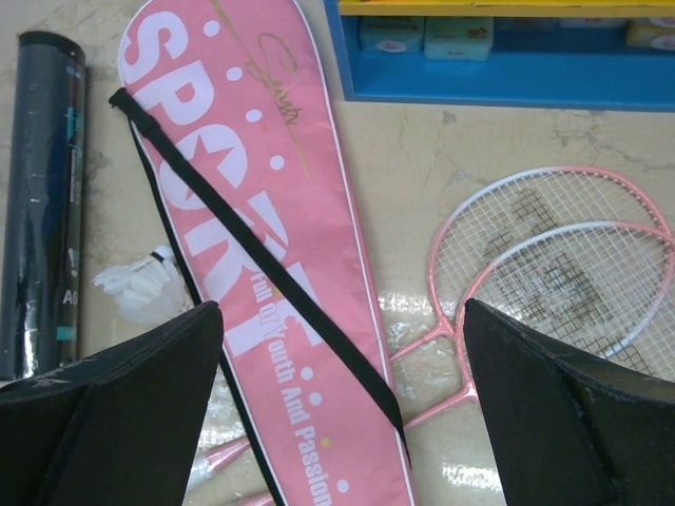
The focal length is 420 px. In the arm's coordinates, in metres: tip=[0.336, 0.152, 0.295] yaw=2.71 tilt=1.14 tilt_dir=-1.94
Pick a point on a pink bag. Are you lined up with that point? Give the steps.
Pink bag: pixel (226, 73)
Where the gripper would land if lowered vertically: (379, 346)
Error right in the picture ≈ -0.169 m
Error up in the picture ≈ 0.309 m
Picture right, in the arm's axes = (cos(yaw), sin(yaw)) = (cos(2.71), sin(2.71)) = (-0.908, 0.418)
Picture up, in the arm's axes = (-sin(yaw), cos(yaw)) = (-0.418, -0.908)
Move = error right × picture right + error up × picture up = -0.169 × (-0.908, 0.418) + 0.309 × (-0.418, -0.908) = (0.024, -0.351) m
Goal = tip + move = (0.336, 0.152) + (0.024, -0.351) = (0.360, -0.199) m
Length of the move = √(0.024² + (-0.351)²) = 0.352 m
Lined up (within 0.02 m)? 0.352 ≥ 0.02, so no
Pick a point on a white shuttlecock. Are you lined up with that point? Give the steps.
White shuttlecock: pixel (149, 290)
Where the gripper would land if lowered vertically: (379, 346)
Error right in the picture ≈ -0.226 m
Error up in the picture ≈ 0.056 m
Picture right, in the arm's axes = (cos(yaw), sin(yaw)) = (cos(2.71), sin(2.71)) = (-0.908, 0.418)
Picture up, in the arm's axes = (-sin(yaw), cos(yaw)) = (-0.418, -0.908)
Move = error right × picture right + error up × picture up = -0.226 × (-0.908, 0.418) + 0.056 × (-0.418, -0.908) = (0.182, -0.145) m
Goal = tip + move = (0.336, 0.152) + (0.182, -0.145) = (0.518, 0.007) m
Length of the move = √(0.182² + (-0.145)²) = 0.233 m
Lined up (within 0.02 m)? 0.233 ≥ 0.02, so no
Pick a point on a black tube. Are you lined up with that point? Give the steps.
Black tube: pixel (40, 269)
Where the gripper would land if lowered vertically: (379, 346)
Error right in the picture ≈ -0.342 m
Error up in the picture ≈ 0.078 m
Picture right, in the arm's axes = (cos(yaw), sin(yaw)) = (cos(2.71), sin(2.71)) = (-0.908, 0.418)
Picture up, in the arm's axes = (-sin(yaw), cos(yaw)) = (-0.418, -0.908)
Move = error right × picture right + error up × picture up = -0.342 × (-0.908, 0.418) + 0.078 × (-0.418, -0.908) = (0.278, -0.214) m
Goal = tip + move = (0.336, 0.152) + (0.278, -0.214) = (0.614, -0.062) m
Length of the move = √(0.278² + (-0.214)²) = 0.351 m
Lined up (within 0.02 m)? 0.351 ≥ 0.02, so no
